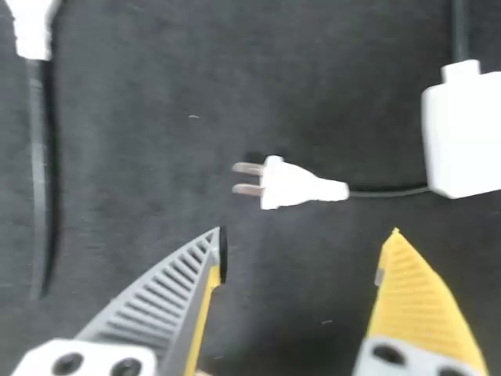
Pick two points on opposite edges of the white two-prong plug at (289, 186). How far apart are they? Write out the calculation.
Real span ≈ 2.1 cm
Edges: (287, 162), (292, 205)
Apparent span = √((292 - 287)² + (205 - 162)²) = 43 px
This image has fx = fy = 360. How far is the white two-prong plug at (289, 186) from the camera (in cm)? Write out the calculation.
Depth = focal length · real span / apparent span = 360 · 2.1 / 43 = 17.6 cm
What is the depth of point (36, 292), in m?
0.200
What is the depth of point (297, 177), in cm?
16.9
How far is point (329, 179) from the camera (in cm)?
18.0
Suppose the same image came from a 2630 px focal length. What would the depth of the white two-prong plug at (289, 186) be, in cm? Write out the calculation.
Depth = focal length · real span / apparent span = 2630 · 2.1 / 43 = 128.4 cm
